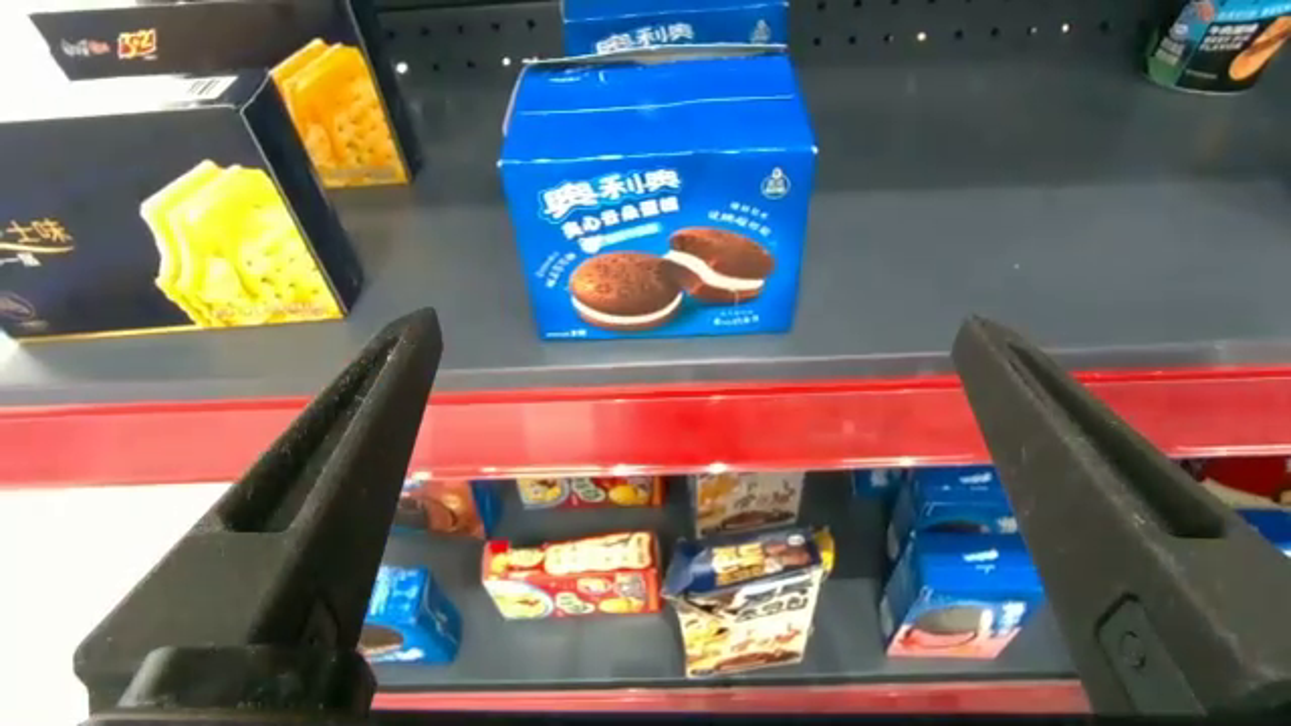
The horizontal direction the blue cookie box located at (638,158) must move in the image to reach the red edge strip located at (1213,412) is right.
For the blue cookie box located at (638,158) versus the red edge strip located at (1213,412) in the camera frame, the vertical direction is up.
